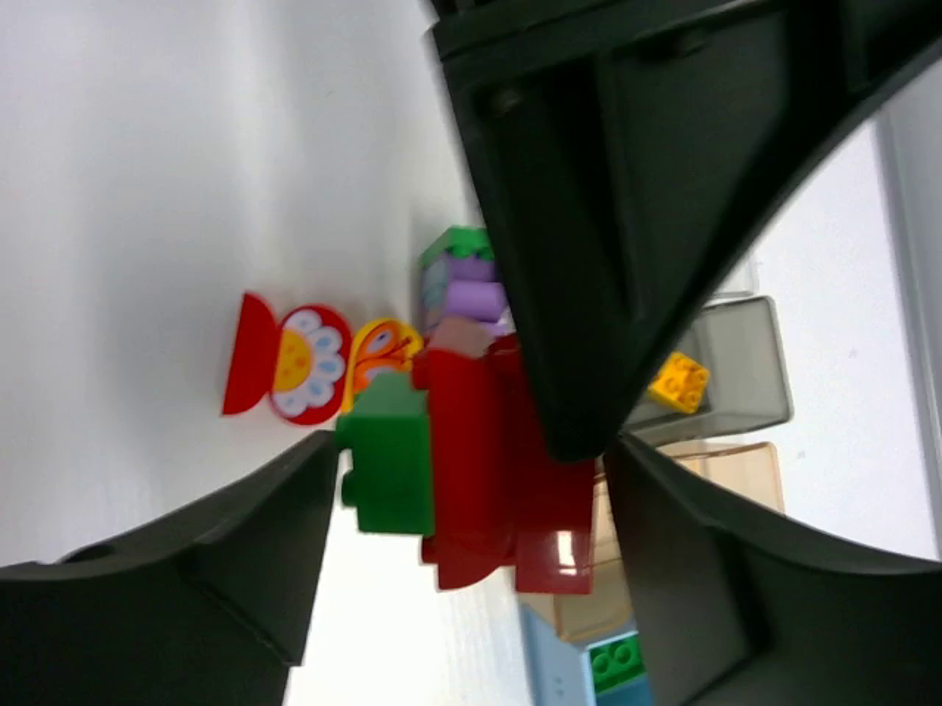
Q: What would the green brick located at (384, 430) measure tip to tip? Use inches.
A: 1.6 inches
Q: Could you tell me the width of the green brick located at (384, 430)? Use inches.
A: 0.7 inches
Q: depth of the green brick located at (384, 430)
Use inches.
A: 5.2 inches
